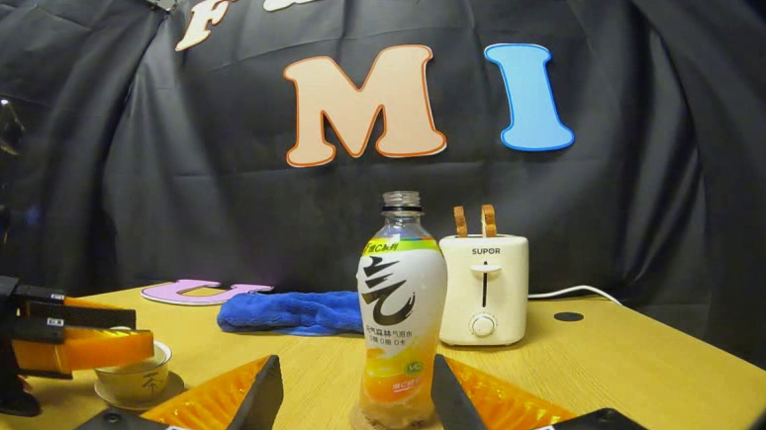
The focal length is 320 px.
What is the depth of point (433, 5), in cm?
67.7
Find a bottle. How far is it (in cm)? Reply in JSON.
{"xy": [400, 275], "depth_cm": 20.2}
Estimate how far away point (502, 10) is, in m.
0.629
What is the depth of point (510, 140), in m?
0.678
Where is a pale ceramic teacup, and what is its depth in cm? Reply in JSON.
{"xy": [128, 384], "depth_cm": 17.5}
